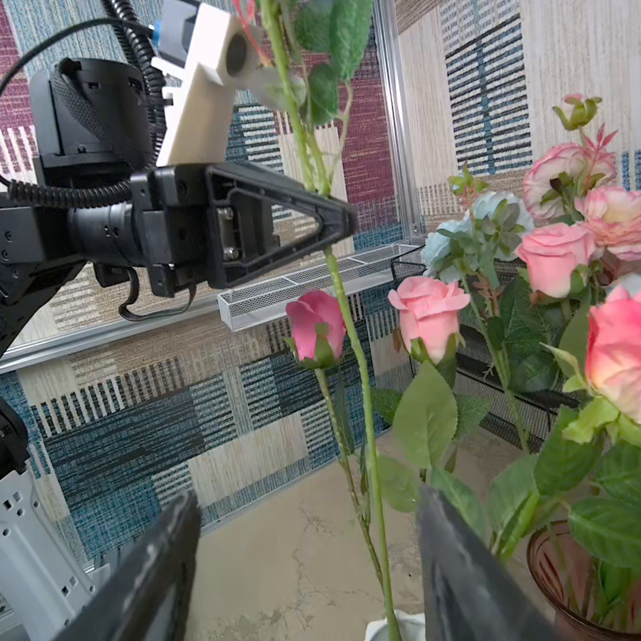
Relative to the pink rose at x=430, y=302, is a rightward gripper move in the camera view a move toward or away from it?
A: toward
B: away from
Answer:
A
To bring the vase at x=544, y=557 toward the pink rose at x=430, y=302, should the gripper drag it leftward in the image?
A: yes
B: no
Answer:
A
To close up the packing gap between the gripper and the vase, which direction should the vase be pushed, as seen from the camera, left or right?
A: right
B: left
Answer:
B
